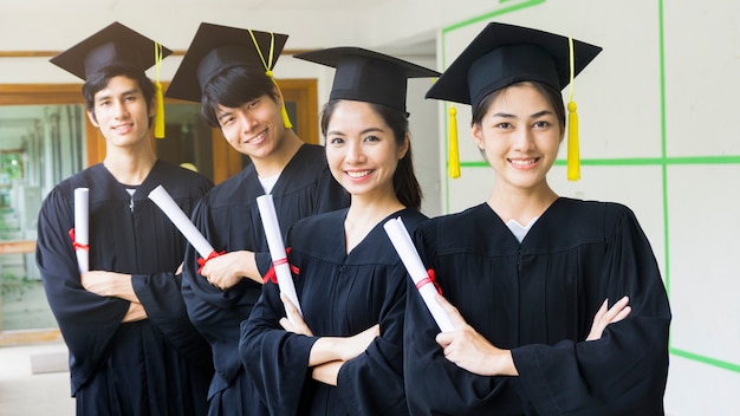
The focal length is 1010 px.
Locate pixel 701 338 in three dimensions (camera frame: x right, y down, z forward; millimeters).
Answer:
(1621, 639, 4914)

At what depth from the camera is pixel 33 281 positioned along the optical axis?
8945mm

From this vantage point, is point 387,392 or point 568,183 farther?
point 568,183

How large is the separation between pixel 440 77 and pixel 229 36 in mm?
1087

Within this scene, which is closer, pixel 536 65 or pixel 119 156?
pixel 536 65

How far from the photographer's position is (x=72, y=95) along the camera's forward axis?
8781 millimetres

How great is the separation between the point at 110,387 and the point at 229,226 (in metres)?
0.75

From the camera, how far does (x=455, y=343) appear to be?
1881 mm

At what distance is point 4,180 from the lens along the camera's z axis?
8875mm

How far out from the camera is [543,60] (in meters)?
2.01

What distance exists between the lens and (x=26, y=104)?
28.5ft

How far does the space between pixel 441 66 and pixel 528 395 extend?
6.14 m

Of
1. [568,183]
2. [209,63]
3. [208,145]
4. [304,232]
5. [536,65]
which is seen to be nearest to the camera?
[536,65]

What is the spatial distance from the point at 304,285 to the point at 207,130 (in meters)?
6.98

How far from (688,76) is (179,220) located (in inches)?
116

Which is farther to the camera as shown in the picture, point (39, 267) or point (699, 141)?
point (699, 141)

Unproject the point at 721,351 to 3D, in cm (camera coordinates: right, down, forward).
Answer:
(168, 68, 479)

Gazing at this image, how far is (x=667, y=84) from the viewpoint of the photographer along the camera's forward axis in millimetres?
5070

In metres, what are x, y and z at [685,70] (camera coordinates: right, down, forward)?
(1.54, -0.67, 4.92)

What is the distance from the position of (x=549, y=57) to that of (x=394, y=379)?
0.74m

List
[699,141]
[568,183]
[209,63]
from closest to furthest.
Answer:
[209,63] → [699,141] → [568,183]

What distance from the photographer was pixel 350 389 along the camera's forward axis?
215 centimetres

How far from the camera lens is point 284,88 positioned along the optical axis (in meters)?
9.23
